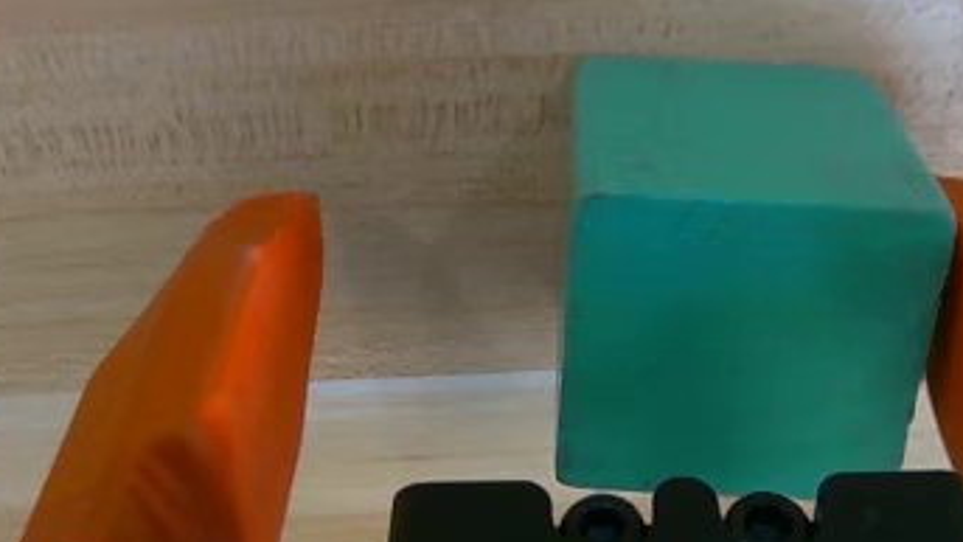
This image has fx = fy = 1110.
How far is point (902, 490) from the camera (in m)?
0.081
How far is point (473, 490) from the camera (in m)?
0.081
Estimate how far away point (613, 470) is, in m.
0.126
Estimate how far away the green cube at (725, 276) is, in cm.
11.7
